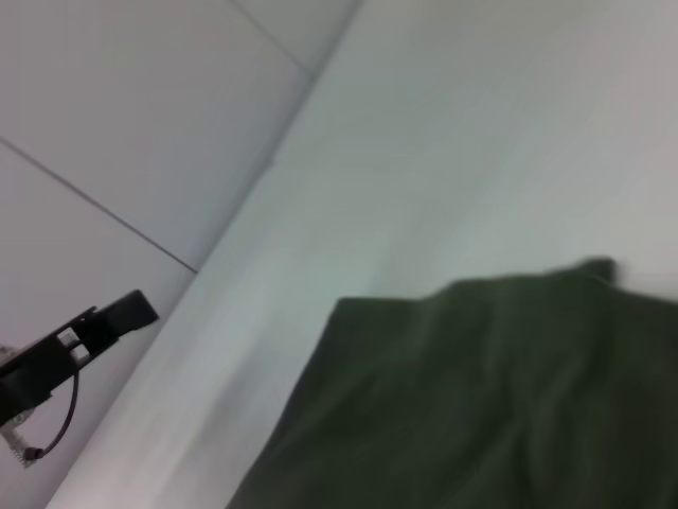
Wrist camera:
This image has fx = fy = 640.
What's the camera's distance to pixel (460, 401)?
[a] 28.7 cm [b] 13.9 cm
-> a
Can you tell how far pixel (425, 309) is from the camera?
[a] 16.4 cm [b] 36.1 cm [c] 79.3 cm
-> b
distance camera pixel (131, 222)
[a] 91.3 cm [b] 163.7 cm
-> a
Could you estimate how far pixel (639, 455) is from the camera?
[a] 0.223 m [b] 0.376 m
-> a
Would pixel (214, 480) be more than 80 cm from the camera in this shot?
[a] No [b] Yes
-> a
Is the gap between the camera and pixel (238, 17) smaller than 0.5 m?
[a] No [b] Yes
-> a
